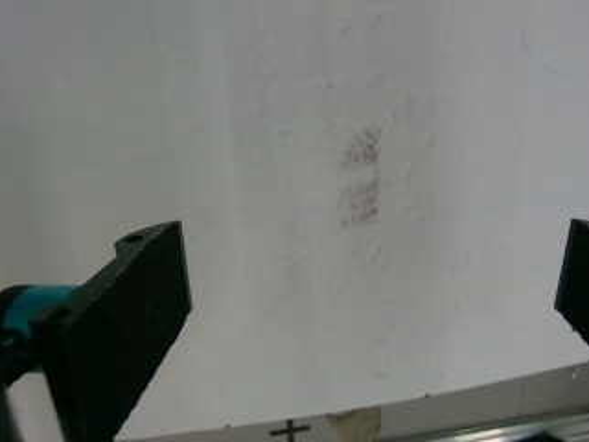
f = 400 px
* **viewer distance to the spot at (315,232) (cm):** 21.7
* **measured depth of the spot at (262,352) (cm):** 23.4
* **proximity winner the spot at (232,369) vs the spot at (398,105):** spot at (398,105)
